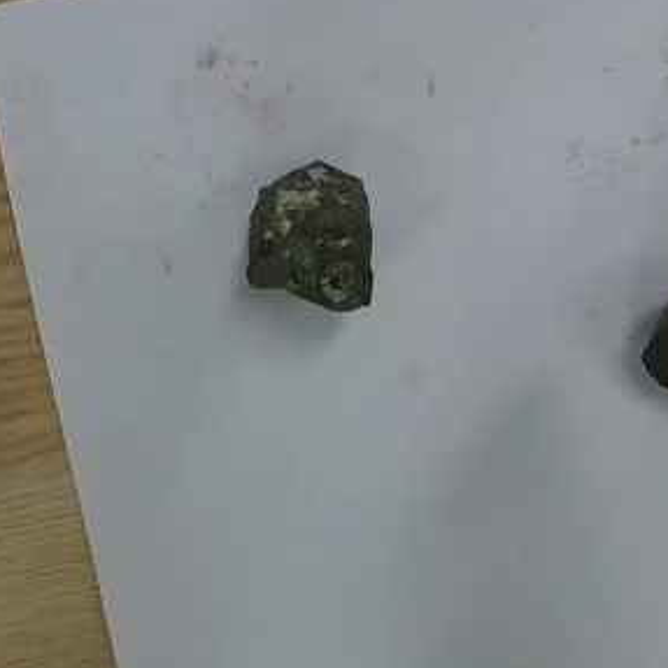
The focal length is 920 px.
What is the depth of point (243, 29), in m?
0.167
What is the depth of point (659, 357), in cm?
16.8
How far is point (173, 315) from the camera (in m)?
0.175
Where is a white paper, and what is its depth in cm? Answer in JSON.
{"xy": [443, 585], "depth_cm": 18.1}
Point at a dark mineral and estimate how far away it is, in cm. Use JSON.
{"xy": [308, 224], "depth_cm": 16.0}
